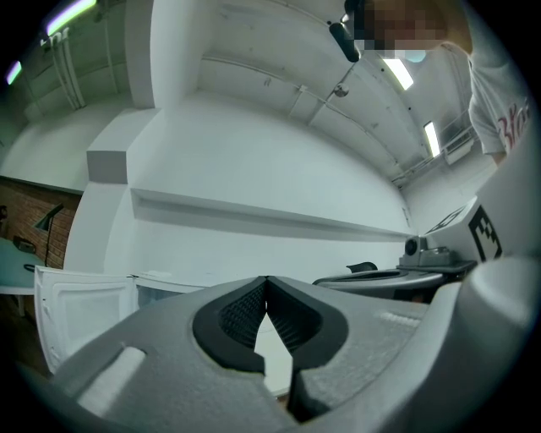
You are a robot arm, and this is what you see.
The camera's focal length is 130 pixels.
The estimated depth of the spot at pixel <227, 202> from the camera is 31.1 inches.
Of the spot at pixel <316, 265> and the spot at pixel <273, 269>, nearest the camera position is the spot at pixel <273, 269>.
The segment joining the spot at pixel <273, 269> and the spot at pixel <341, 192> has a length of 44.3 inches.
Looking at the spot at pixel <202, 172> and the spot at pixel <341, 192>, what sits nearer the lens is the spot at pixel <202, 172>.
The camera depth at the spot at pixel <309, 243> is 42.7 inches.
Between the spot at pixel <300, 250> and the spot at pixel <202, 172>, the distance is 37.8 inches.
Judging by eye, the spot at pixel <300, 250> is 40.4 inches from the camera.
